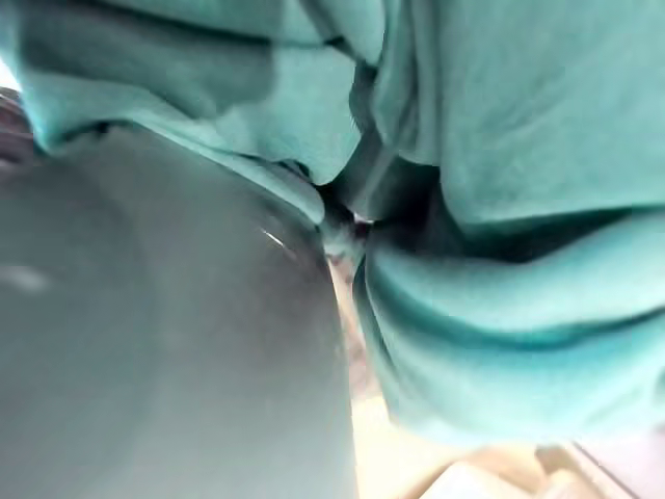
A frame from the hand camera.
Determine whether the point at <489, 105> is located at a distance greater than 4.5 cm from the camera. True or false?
true
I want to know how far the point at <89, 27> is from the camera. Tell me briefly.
About 8.0 cm.
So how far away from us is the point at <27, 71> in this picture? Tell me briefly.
Roughly 8.5 cm from the viewpoint.
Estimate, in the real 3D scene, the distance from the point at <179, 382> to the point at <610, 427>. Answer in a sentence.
I get 11.9 cm.
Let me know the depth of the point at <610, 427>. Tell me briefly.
Looks like 8.5 cm.
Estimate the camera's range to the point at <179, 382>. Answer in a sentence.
I'd say 8.8 cm.
